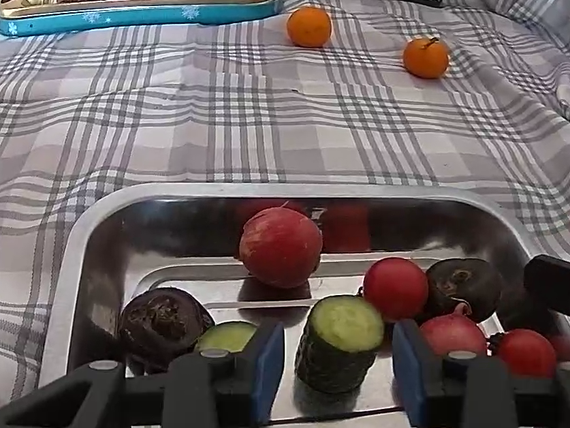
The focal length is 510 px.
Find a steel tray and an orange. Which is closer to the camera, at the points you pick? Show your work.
Steel tray: at (141, 237), depth ~ 25.6 cm
Orange: at (308, 24), depth ~ 43.9 cm
Depths: 25.6 < 43.9
Answer: steel tray
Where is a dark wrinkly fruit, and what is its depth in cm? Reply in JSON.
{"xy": [161, 323], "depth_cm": 21.1}
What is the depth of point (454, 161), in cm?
34.7
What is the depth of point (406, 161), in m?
0.339
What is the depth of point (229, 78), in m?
0.373
